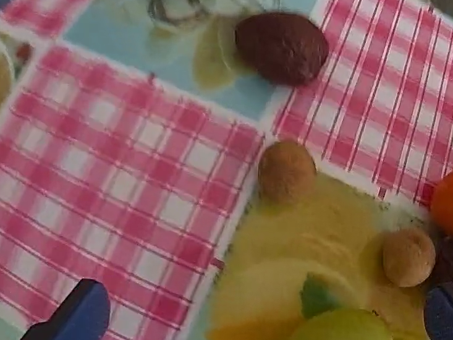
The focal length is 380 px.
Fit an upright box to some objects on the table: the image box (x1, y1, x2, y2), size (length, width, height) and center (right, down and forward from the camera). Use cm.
- brown round fruit: [258, 140, 316, 205]; [2.4, 2.1, 2.2]; [2.4, 0.2, 15.7] cm
- brown round fruit: [382, 227, 436, 287]; [2.6, 2.1, 1.9]; [7.8, 3.9, 15.2] cm
- dark wrinkled fruit: [235, 12, 329, 87]; [4.2, 2.9, 2.7]; [2.2, -5.3, 16.8] cm

